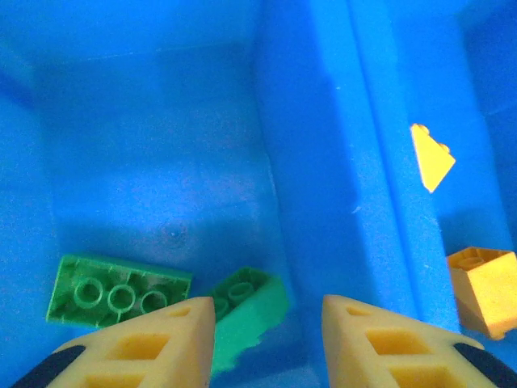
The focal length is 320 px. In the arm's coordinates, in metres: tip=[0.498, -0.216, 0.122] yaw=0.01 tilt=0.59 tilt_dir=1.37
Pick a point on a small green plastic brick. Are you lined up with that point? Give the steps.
Small green plastic brick: at (101, 291)
Where the gripper would land: (250, 284)
Error right in the image ≈ -0.070 m
Error up in the image ≈ -0.004 m
Image right, in the arm's axes = (cos(yaw), sin(yaw)) = (cos(0.01), sin(0.01)) = (1.000, 0.010)
Image up, in the arm's axes = (-sin(yaw), cos(yaw)) = (-0.010, 1.000)
Move = error right × image right + error up × image up = -0.070 × (1.000, 0.010) + (-0.004) × (-0.010, 1.000) = (-0.070, -0.005) m
New position = tip + move = (0.498, -0.216) + (-0.070, -0.005) = (0.428, -0.221) m
Length of the move = √((-0.070)² + (-0.005)²) = 0.070 m
Lined up (within 0.02 m)? 0.070 ≥ 0.02, so no
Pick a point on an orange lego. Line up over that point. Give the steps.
Orange lego: at (483, 274)
Where the gripper would land: (250, 284)
Error right in the image ≈ 0.129 m
Error up in the image ≈ 0.001 m
Image right, in the arm's axes = (cos(yaw), sin(yaw)) = (cos(0.01), sin(0.01)) = (1.000, 0.010)
Image up, in the arm's axes = (-sin(yaw), cos(yaw)) = (-0.010, 1.000)
Move = error right × image right + error up × image up = 0.129 × (1.000, 0.010) + 0.001 × (-0.010, 1.000) = (0.129, 0.002) m
New position = tip + move = (0.498, -0.216) + (0.129, 0.002) = (0.627, -0.214) m
Length of the move = √(0.129² + 0.002²) = 0.129 m
Lined up already (within 0.02 m)? 0.129 ≥ 0.02, so no
